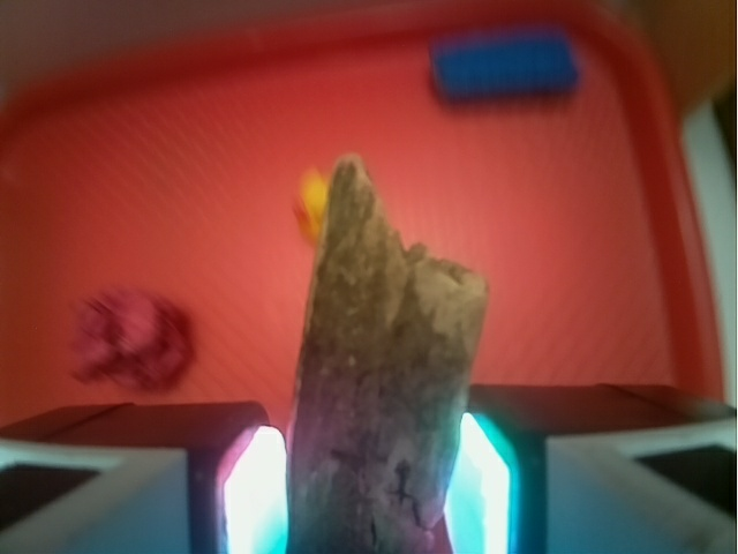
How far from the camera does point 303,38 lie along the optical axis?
0.660 ft

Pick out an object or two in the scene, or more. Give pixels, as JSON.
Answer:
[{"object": "wood chip", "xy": [385, 369]}, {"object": "red tray", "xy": [174, 150]}]

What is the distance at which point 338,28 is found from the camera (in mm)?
200

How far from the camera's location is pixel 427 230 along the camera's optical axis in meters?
0.188

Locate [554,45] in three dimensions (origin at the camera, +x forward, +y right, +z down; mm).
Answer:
(189, 107, -125)

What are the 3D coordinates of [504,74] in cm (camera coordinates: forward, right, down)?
(18.8, 7.8, -10.6)

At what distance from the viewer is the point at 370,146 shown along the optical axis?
0.643ft

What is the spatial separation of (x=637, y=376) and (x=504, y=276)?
0.261 ft

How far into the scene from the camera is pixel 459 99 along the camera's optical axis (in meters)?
0.196

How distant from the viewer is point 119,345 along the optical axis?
0.170 m

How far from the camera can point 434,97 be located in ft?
0.645

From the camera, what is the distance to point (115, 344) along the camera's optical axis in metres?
0.170
